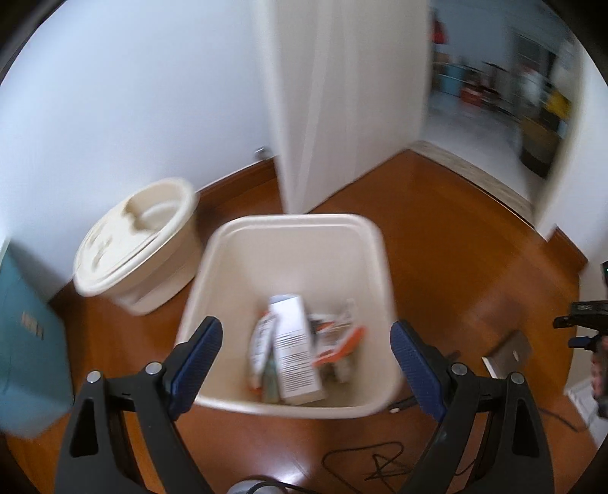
Locate a cream bin and estimate the distance from the camera (millimeters). Not visible? Then just say 'null'.
Answer:
(374,243), 267 millimetres
From where this photo was taken, how far away is pixel (220,365)? Reply in plain English.
Answer:
About 259 millimetres from the camera.
Locate any floor and estimate the distance from the camera (millimeters). Not visible? Then just say 'null'.
Answer:
(436,235), 609 millimetres
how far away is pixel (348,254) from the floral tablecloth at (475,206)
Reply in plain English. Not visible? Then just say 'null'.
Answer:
null
